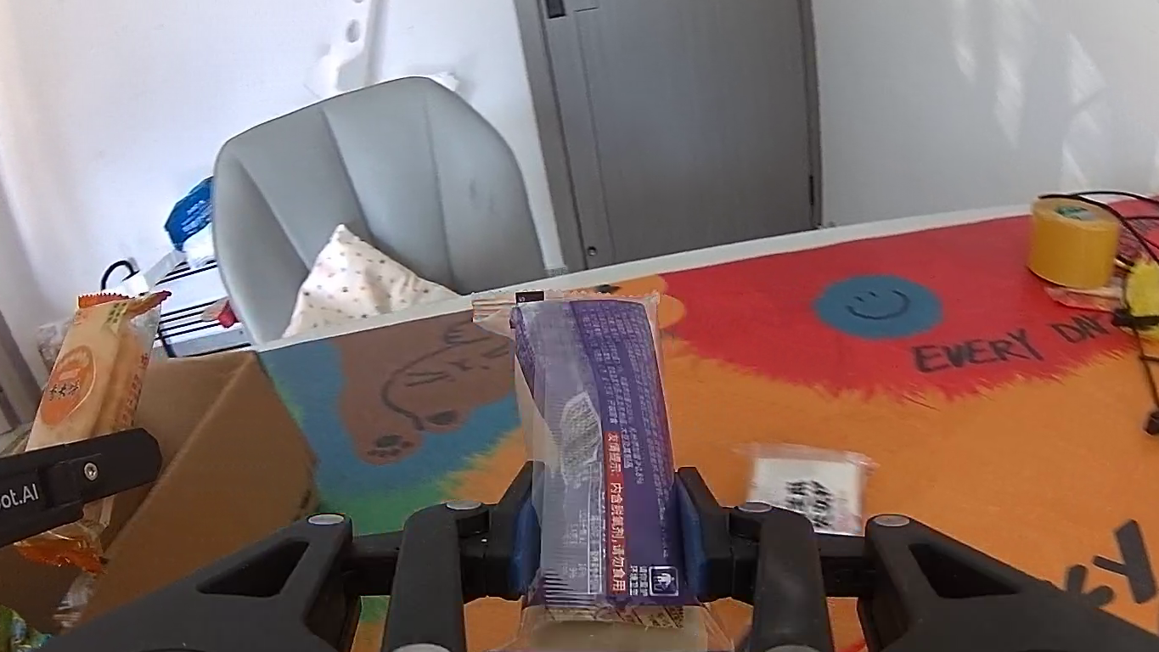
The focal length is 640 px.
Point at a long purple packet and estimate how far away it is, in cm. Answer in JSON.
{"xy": [587, 353], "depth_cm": 15.1}
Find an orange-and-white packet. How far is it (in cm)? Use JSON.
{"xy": [92, 392], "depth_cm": 15.8}
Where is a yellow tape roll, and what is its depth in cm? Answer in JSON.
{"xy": [1073, 246], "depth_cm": 38.3}
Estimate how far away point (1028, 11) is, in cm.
78.1
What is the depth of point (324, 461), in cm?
36.6
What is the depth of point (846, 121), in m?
1.659
